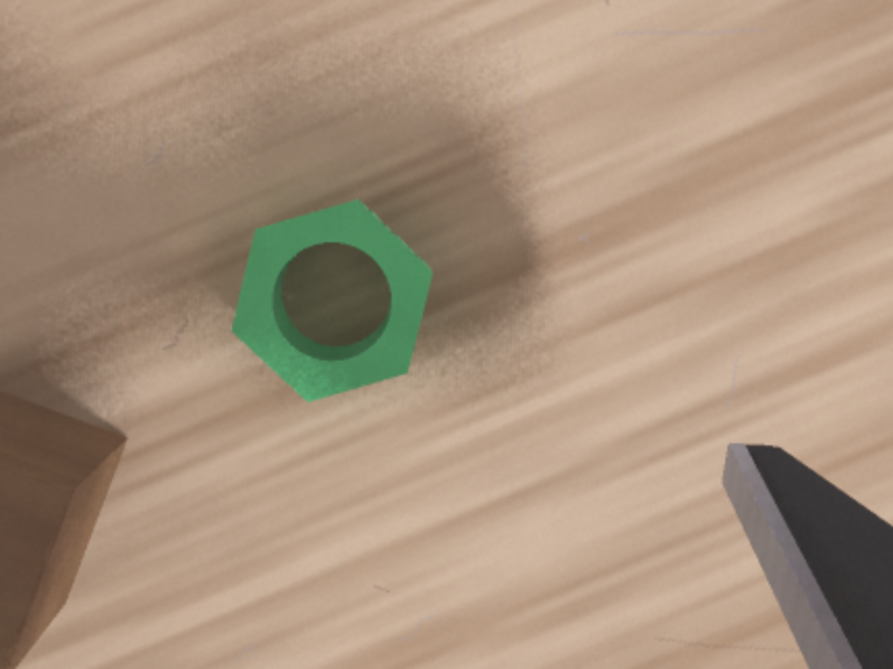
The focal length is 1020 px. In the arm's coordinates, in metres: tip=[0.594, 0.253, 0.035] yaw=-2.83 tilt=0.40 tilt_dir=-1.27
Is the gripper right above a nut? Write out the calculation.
Nut: pixel (303, 353)
Going straight down, the gripper lands at: (326, 394)
Gap right in the picture ≈ -0.002 m
Gap up in the picture ≈ 0.009 m
Picture right, in the arm's axes = (cos(yaw), sin(yaw)) = (cos(-2.83), sin(-2.83)) = (-0.952, -0.307)
Picture up, in the arm's axes = (-sin(yaw), cos(yaw)) = (0.307, -0.952)
Move = gap right × picture right + gap up × picture up = -0.002 × (-0.952, -0.307) + 0.009 × (0.307, -0.952) = (0.005, -0.008) m
Target = tip + move = (0.594, 0.253) + (0.005, -0.008) = (0.599, 0.245) m
Distance to move = √(0.005² + (-0.008)²) = 0.009 m
Lined up (within 0.02 m)? 0.009 < 0.02, so yes
